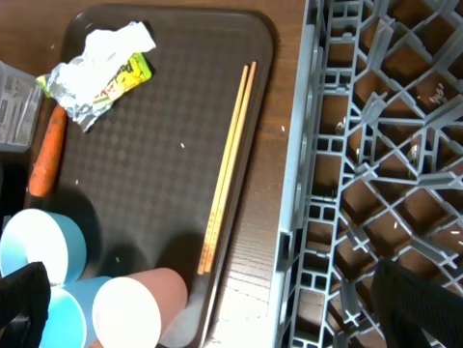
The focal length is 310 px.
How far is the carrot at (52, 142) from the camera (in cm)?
42.5
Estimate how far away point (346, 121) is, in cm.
30.2
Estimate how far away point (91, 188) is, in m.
0.421
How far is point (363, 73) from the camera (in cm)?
29.8
